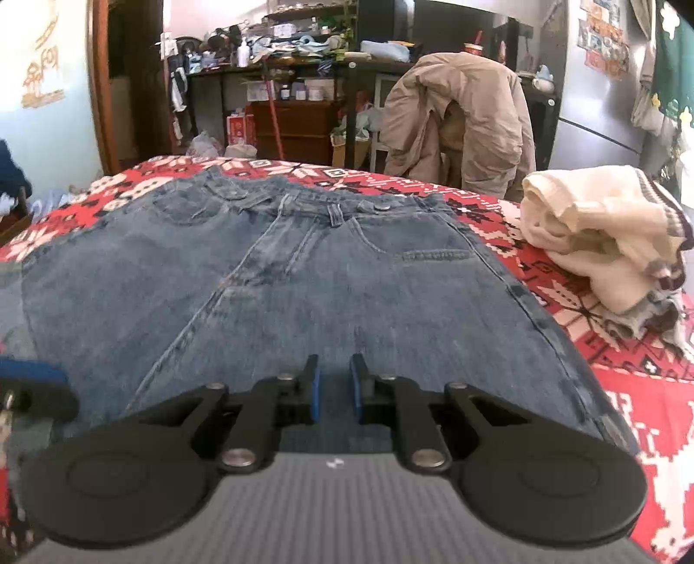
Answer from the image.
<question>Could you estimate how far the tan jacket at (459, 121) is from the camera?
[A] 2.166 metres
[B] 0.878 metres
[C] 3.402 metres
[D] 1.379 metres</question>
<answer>B</answer>
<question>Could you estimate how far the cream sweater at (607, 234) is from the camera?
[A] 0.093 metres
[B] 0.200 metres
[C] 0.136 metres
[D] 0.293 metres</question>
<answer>B</answer>
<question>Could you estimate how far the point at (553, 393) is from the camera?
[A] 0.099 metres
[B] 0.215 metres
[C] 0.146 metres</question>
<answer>C</answer>
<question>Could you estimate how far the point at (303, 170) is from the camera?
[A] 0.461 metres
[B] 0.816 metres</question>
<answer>A</answer>
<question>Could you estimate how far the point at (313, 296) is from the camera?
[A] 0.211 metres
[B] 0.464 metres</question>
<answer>A</answer>
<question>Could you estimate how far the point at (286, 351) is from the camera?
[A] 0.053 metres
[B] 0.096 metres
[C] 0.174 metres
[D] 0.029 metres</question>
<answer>C</answer>
